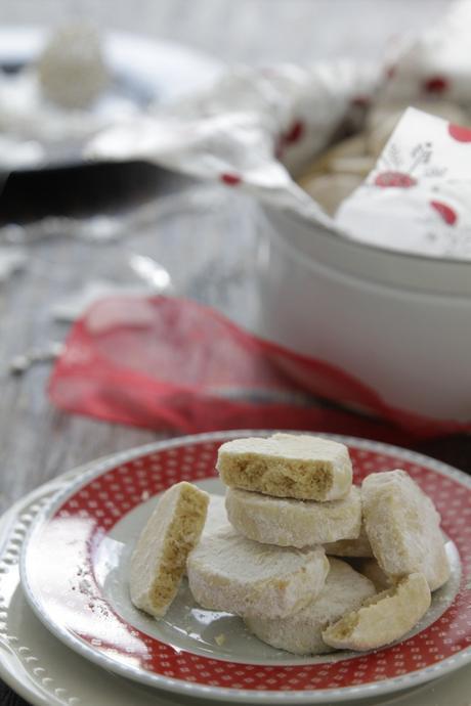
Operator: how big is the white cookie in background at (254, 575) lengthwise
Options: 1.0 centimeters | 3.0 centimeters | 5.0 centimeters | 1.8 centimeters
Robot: 5.0 centimeters
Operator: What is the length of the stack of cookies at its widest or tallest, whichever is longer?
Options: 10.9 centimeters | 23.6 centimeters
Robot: 10.9 centimeters
